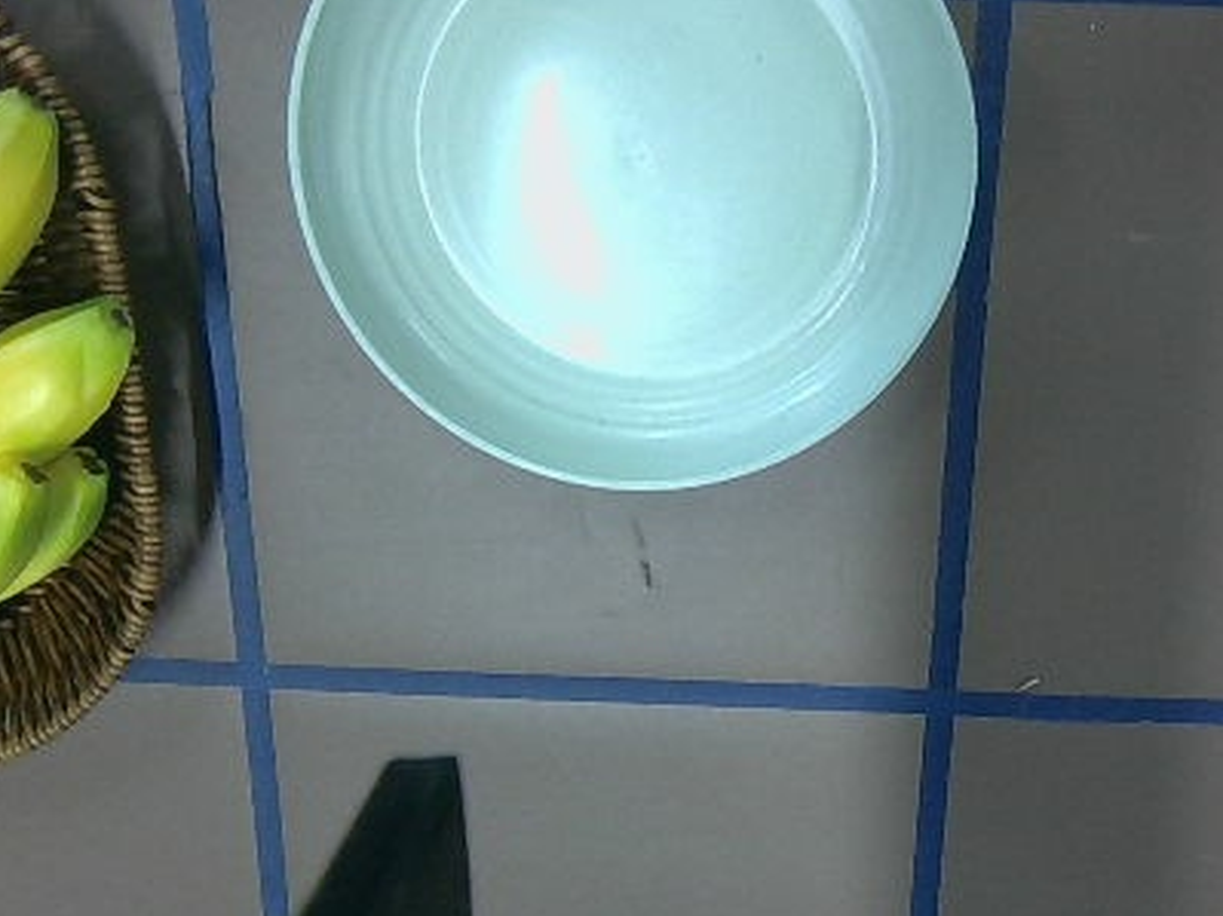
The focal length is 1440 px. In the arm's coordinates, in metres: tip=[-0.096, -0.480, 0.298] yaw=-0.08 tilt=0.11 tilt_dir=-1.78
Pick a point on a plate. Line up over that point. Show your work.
Plate: at (632, 124)
Where the gripper would land: (862, 274)
Offset right in the image ≈ -0.067 m
Offset up in the image ≈ 0.045 m
Image right, in the arm's axes = (cos(yaw), sin(yaw)) = (cos(-0.08), sin(-0.08)) = (0.997, -0.080)
Image up, in the arm's axes = (-sin(yaw), cos(yaw)) = (0.080, 0.997)
Move = offset right * image right + offset up * image up = -0.067 * (0.997, -0.080) + 0.045 * (0.080, 0.997) = (-0.063, 0.050) m
Goal = tip + move = (-0.096, -0.480) + (-0.063, 0.050) = (-0.159, -0.430) m
Length of the move = sqrt((-0.063)^2 + 0.050^2) = 0.080 m
Lined up before the move (within 0.02 m)? 0.080 >= 0.02, so no
